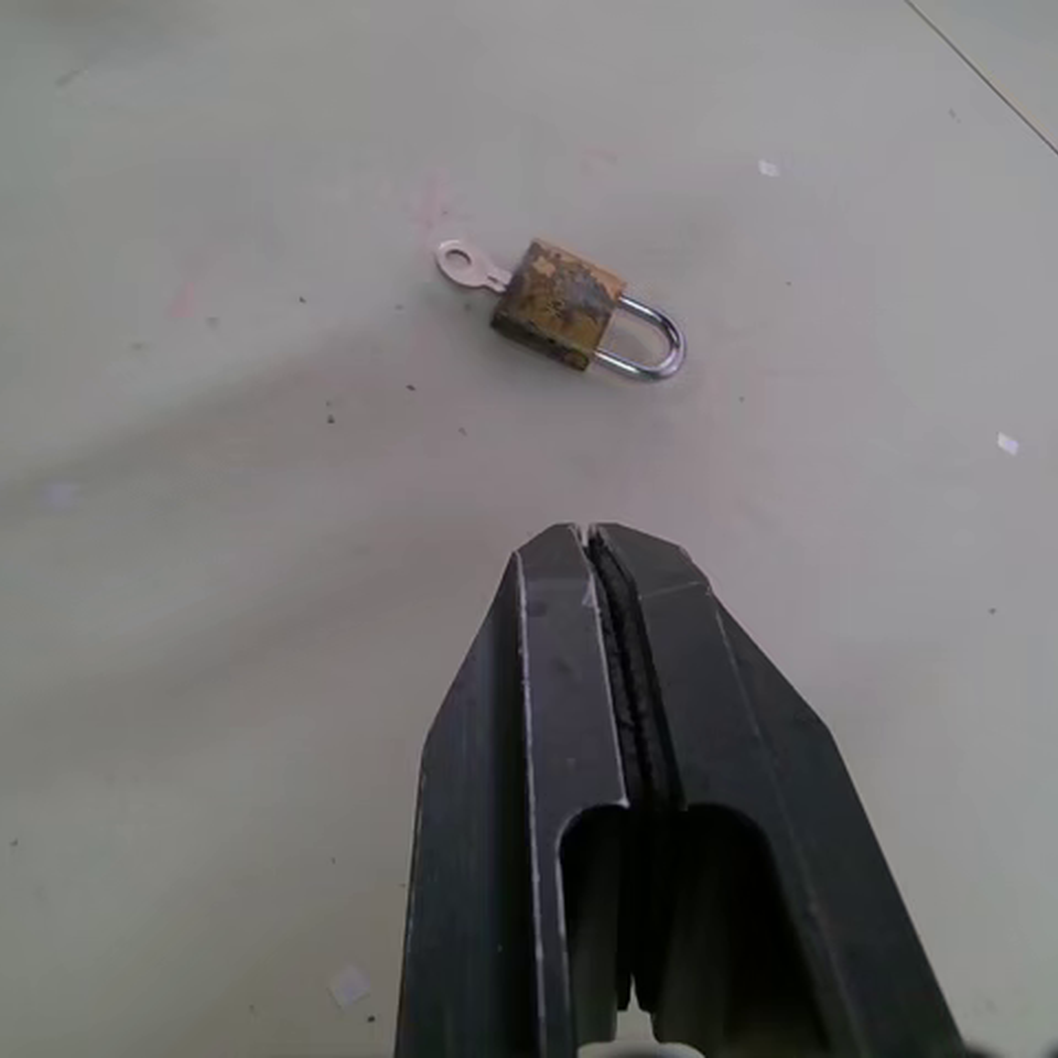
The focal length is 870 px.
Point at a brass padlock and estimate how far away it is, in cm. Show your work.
Position in the image: (558, 303)
Endpoints: (439, 245), (680, 365)
Span in the image = √((680 − 439)² + (365 − 245)²) = 269 px
Actual span ≈ 6.1 cm
Depth = focal length × actual span / span in the image = 870 × 6.1 / 269 = 19.7 cm
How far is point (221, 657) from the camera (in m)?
0.145
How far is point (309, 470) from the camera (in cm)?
16.8
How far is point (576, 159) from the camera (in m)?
0.218
